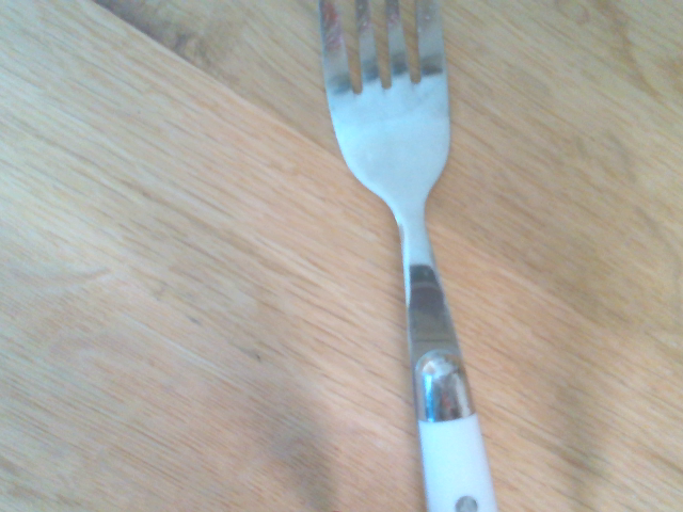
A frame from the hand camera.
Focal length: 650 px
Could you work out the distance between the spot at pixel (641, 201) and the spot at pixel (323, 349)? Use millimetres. 79 mm
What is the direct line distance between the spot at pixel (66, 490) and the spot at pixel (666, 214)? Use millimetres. 149 mm
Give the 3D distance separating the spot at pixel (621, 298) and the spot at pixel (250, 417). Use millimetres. 89 mm
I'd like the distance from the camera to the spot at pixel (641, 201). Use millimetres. 147 mm
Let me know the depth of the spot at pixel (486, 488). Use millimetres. 137 mm
